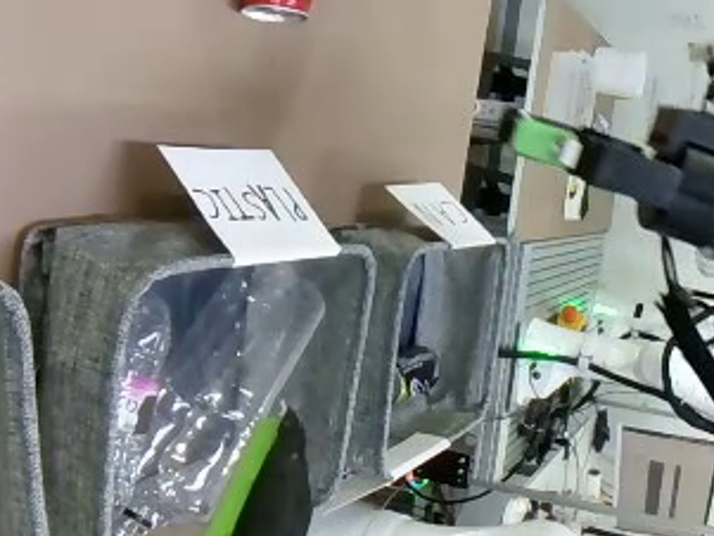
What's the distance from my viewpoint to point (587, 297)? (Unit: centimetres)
272.8 centimeters
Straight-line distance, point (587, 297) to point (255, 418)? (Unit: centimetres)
216.3 centimeters
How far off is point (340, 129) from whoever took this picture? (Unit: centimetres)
80.1 centimeters
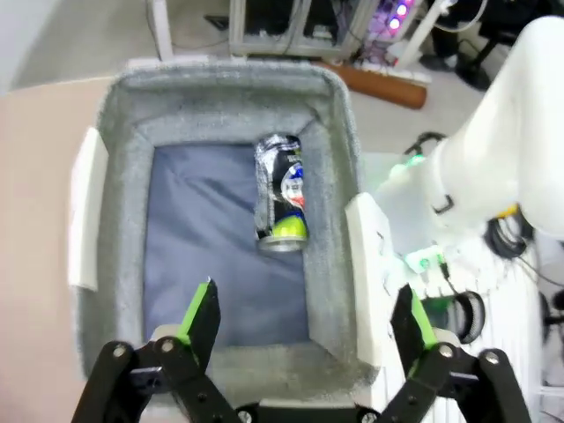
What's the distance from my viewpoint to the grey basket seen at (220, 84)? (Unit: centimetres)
28.7 centimeters
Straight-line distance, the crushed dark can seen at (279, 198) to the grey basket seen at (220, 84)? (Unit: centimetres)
12.5 centimeters
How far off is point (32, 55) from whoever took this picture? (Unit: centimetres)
135.8 centimeters
